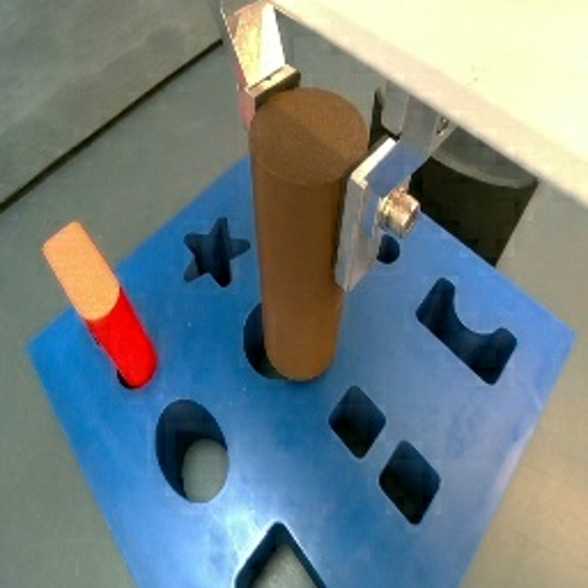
Who is nearer to the camera, the spot at pixel 95,228 or the spot at pixel 79,343?
Answer: spot at pixel 79,343
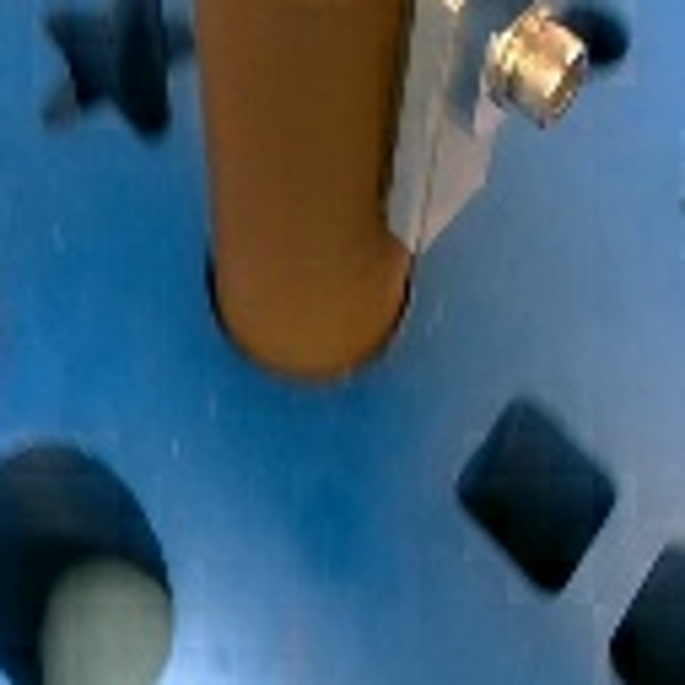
Who is nearer to the camera, the spot at pixel 240,520 or the spot at pixel 590,83?
Answer: spot at pixel 240,520
